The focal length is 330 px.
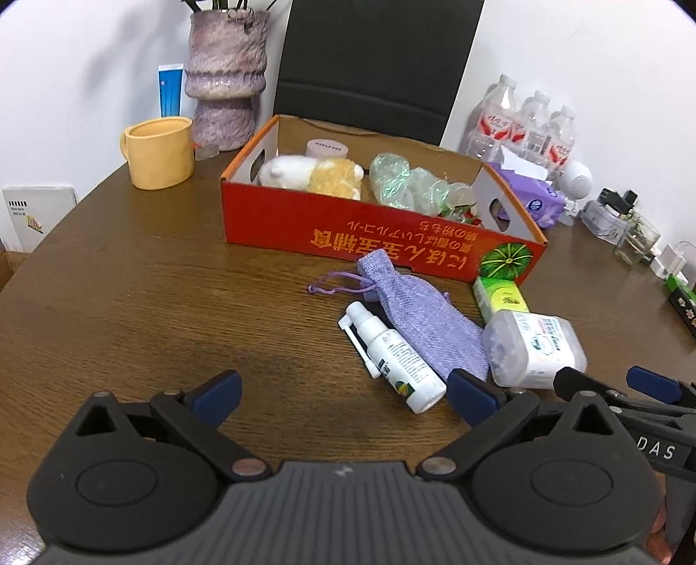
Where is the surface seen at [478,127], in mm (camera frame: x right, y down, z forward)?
(231, -287, 478)

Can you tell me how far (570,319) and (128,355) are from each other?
17.67 inches

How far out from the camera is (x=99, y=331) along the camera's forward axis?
8.01 inches

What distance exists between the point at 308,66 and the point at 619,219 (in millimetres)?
705

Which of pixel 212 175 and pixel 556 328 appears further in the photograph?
pixel 212 175

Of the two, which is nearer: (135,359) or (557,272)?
(135,359)

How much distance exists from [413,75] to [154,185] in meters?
0.373

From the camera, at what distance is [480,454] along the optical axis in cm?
6.2

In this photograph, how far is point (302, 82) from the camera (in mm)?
380

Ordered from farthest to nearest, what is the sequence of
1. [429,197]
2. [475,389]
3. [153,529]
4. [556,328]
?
[429,197], [556,328], [475,389], [153,529]

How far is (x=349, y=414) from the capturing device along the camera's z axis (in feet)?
0.669

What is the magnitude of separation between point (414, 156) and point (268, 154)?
21.1 cm

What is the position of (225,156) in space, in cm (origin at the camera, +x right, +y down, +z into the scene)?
(-18.6, -21.2, 45.1)

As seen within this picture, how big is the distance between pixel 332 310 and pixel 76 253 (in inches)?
10.98

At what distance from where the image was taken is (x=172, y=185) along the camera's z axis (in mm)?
367

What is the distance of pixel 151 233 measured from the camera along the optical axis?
0.295 metres

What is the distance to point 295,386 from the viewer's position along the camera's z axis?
0.212 m

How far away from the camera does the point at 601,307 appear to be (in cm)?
35.9

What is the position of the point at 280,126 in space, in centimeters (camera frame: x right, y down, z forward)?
(-9.3, -23.9, 41.9)

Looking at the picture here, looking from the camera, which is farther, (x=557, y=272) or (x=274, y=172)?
(x=557, y=272)

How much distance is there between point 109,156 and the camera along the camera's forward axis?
55.2cm

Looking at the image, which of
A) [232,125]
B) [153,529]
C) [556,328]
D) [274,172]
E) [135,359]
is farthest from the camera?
[232,125]

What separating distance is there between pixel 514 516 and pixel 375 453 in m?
0.159
